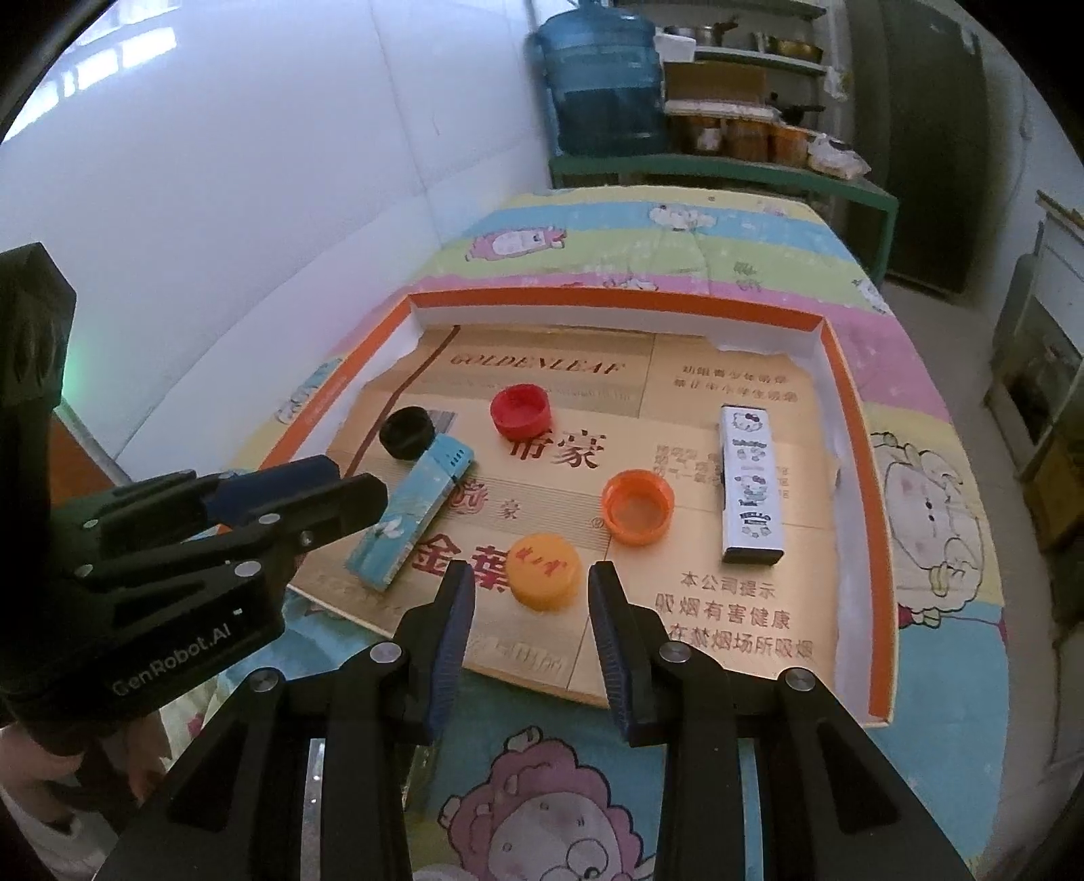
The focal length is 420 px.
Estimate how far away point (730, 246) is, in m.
0.350
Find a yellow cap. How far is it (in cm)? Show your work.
Location: (544, 568)
Endpoints: (544, 533), (544, 612)
Span in pixels = 612 - 533 = 79 px
Actual span ≈ 3.1 cm
Depth = focal length × actual span / span in pixels = 420 × 3.1 / 79 = 16.5 cm
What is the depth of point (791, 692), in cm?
6.0
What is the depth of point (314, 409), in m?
0.230
